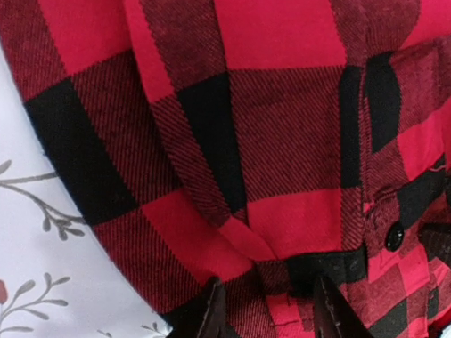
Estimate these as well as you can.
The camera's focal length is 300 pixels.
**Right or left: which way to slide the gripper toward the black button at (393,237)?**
Right.

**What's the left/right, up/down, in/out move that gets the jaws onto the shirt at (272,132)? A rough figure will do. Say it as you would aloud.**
Zero centimetres to the right, five centimetres up and two centimetres forward.

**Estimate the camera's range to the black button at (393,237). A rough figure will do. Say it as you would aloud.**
Eleven centimetres.

